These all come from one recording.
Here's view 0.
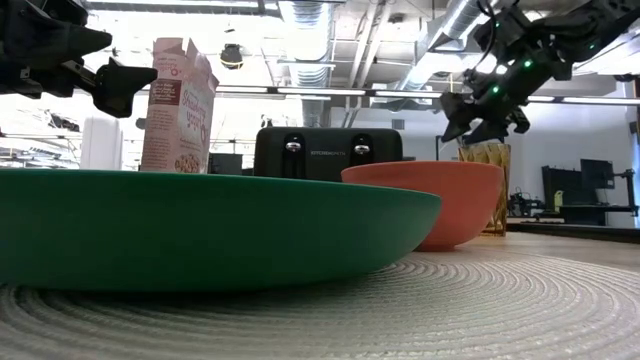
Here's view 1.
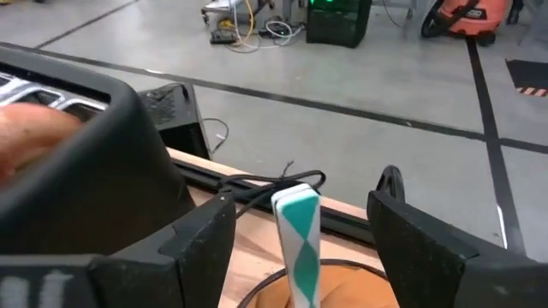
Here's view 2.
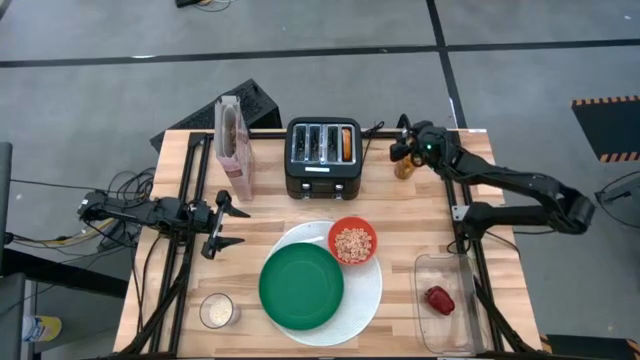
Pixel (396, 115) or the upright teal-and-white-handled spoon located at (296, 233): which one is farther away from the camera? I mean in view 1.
Pixel (396, 115)

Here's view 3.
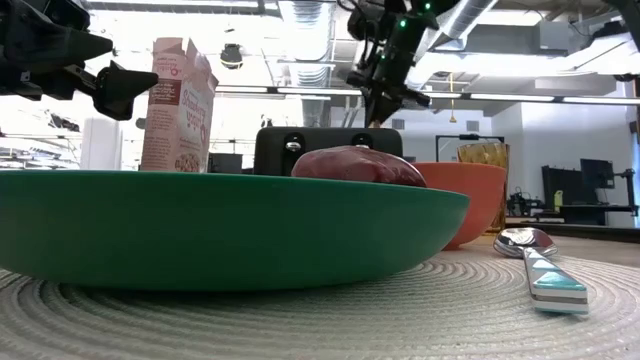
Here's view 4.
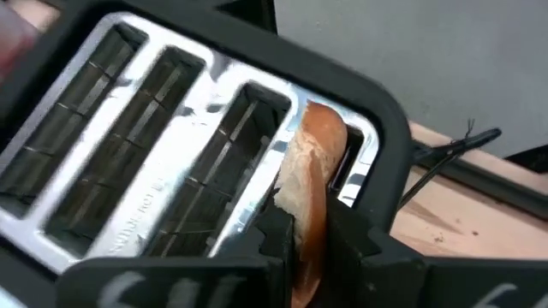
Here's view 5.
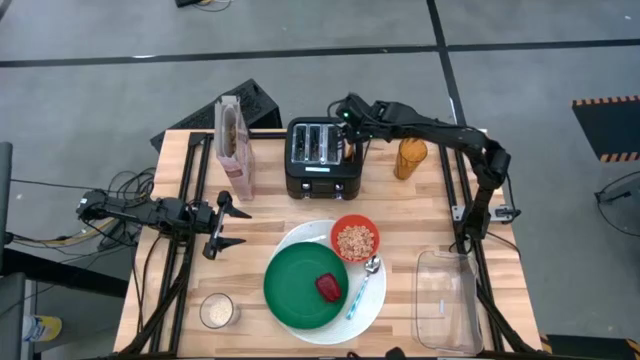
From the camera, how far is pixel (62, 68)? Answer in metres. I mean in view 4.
~0.17 metres

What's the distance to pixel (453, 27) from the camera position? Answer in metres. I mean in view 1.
~2.52 metres

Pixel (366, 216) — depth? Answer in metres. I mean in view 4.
~0.13 metres

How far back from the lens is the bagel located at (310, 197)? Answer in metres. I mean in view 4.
~0.08 metres

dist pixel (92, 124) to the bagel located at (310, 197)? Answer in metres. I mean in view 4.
~0.14 metres

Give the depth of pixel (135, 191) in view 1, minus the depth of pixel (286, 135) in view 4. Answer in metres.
0.07 metres

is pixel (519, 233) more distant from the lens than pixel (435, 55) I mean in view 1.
No

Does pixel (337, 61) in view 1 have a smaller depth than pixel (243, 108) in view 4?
No

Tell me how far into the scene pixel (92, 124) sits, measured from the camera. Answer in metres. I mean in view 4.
~0.16 metres

